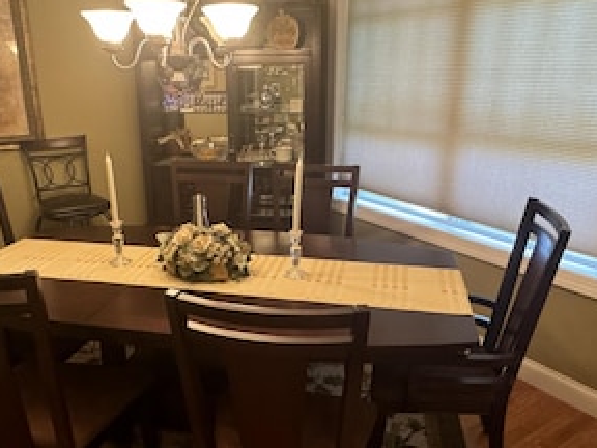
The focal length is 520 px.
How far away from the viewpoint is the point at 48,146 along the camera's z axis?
11.0ft

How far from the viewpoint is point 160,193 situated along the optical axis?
379cm

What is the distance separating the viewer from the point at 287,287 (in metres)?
1.85

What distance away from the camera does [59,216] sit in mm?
3319

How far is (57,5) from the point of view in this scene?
3.30 metres

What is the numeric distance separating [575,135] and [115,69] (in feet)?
9.42

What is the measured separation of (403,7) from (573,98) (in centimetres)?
121

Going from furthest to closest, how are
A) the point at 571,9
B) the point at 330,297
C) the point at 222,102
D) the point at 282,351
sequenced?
1. the point at 222,102
2. the point at 571,9
3. the point at 330,297
4. the point at 282,351

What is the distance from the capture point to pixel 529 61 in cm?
265

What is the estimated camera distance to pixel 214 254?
184cm

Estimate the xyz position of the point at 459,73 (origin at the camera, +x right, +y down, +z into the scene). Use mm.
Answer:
(887, -832, 2993)

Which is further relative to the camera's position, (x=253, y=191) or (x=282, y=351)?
(x=253, y=191)

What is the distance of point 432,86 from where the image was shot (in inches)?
124

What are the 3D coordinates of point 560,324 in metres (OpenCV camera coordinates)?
(1.26, 0.50, 2.56)

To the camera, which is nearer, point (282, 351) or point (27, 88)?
point (282, 351)

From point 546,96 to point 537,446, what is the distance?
1.62m

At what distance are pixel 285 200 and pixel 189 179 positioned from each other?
55cm

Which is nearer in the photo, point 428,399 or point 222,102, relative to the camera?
point 428,399

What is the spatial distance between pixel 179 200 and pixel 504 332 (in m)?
1.64

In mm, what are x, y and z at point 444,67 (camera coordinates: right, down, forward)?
(825, -888, 3063)

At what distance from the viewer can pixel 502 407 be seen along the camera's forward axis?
73.9 inches

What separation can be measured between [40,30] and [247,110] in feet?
4.70

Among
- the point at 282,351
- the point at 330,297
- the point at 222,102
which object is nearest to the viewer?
the point at 282,351
